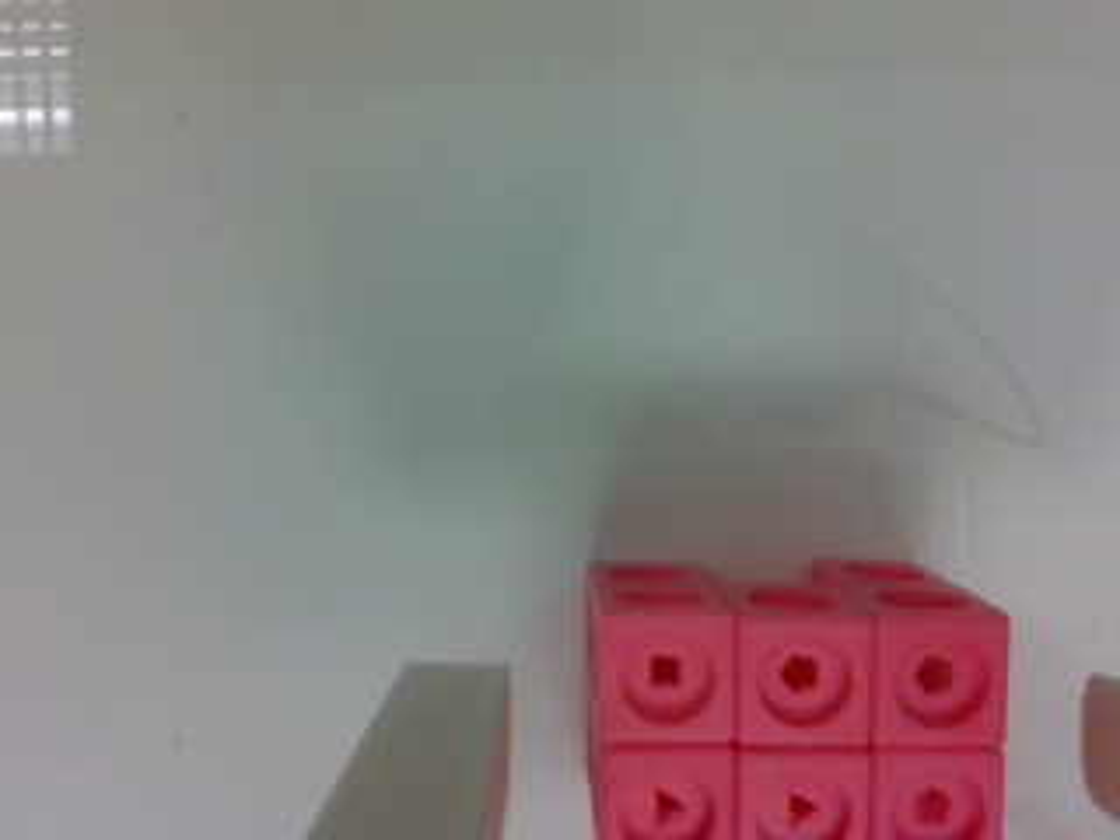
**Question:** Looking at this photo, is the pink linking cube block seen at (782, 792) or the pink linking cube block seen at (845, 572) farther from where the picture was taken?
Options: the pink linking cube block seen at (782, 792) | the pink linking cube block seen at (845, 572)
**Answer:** the pink linking cube block seen at (845, 572)

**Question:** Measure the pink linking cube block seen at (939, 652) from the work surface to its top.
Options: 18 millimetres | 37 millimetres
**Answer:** 37 millimetres

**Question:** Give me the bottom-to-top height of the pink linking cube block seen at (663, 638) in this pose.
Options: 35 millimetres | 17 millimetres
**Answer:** 35 millimetres

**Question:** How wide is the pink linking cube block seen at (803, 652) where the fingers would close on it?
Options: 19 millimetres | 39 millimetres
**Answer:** 19 millimetres

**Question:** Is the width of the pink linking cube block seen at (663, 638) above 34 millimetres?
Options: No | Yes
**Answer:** No

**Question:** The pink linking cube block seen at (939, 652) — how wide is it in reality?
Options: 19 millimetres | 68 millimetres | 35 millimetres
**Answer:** 19 millimetres

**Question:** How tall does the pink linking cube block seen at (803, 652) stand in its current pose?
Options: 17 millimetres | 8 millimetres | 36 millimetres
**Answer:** 36 millimetres

